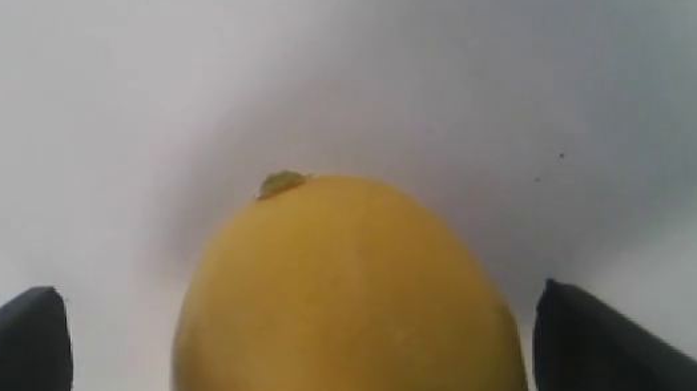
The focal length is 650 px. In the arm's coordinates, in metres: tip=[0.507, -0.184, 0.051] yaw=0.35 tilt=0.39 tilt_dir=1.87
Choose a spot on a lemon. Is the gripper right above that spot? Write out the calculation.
Lemon: at (351, 333)
Going straight down, the gripper lands at: (304, 331)
Error right in the image ≈ 0.005 m
Error up in the image ≈ 0.008 m
Image right, in the arm's axes = (cos(yaw), sin(yaw)) = (cos(0.35), sin(0.35)) = (0.939, 0.343)
Image up, in the arm's axes = (-sin(yaw), cos(yaw)) = (-0.343, 0.939)
Move = error right × image right + error up × image up = 0.005 × (0.939, 0.343) + 0.008 × (-0.343, 0.939) = (0.002, 0.009) m
Target = tip + move = (0.507, -0.184) + (0.002, 0.009) = (0.509, -0.175) m
Length of the move = √(0.002² + 0.009²) = 0.009 m
Lined up (within 0.02 m)? 0.009 < 0.02, so yes
